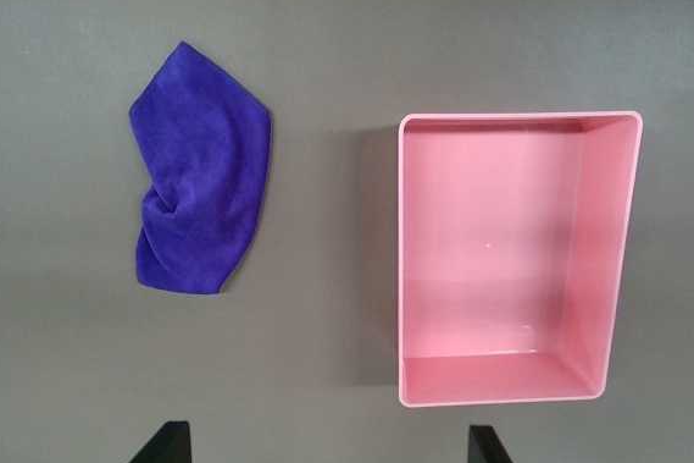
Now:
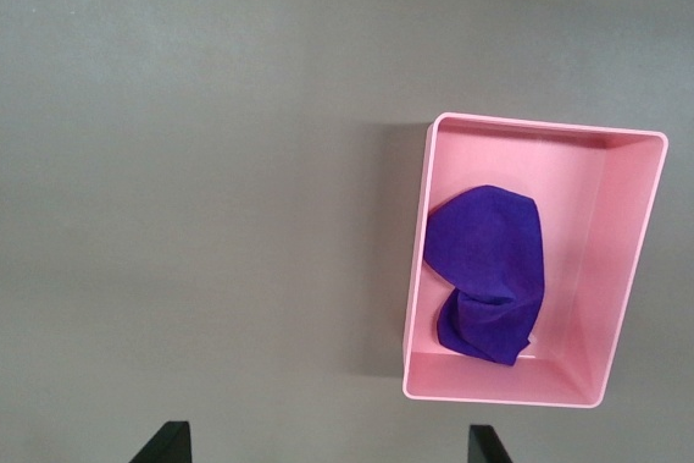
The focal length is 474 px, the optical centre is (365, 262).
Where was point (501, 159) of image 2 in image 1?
[477, 154]
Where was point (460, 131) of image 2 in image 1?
[430, 130]
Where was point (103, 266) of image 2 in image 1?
[87, 303]
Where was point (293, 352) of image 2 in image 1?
[287, 370]
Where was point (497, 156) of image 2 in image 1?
[471, 152]
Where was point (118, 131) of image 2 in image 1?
[87, 166]
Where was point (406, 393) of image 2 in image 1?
[403, 402]
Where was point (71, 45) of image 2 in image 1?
[29, 85]
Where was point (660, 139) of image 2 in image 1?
[634, 118]
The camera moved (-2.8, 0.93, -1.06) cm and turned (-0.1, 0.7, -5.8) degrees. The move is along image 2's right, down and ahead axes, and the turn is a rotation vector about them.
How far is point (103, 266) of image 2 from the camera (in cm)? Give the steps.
In image 1: (87, 303)
Lens distortion: small
Corrected for the turn = (87, 303) rotated by (0.1, -0.7, 5.8) degrees = (76, 274)
Shift in x = 76 − 103 = -27 px
Pixels from centre = 76 − 365 = -289 px
Depth = (focal length × move right − pixels from centre × move ahead) ÷ shift = (474 × (-2.8) − (-289) × (-1.06)) ÷ (-27) = (-1327.2 − 306.34) ÷ (-27) = -1633.54 ÷ (-27) = 60.5 cm
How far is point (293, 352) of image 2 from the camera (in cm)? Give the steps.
In image 1: (287, 370)
Lens distortion: small
Corrected for the turn = (287, 370) rotated by (0.1, -0.7, 5.8) degrees = (271, 361)
Shift in x = 271 − 293 = -22 px
Pixels from centre = 271 − 365 = -94 px
Depth = (focal length × move right − pixels from centre × move ahead) ÷ shift = (474 × (-2.8) − (-94) × (-1.06)) ÷ (-22) = (-1327.2 − 99.64) ÷ (-22) = -1426.84 ÷ (-22) = 64.9 cm
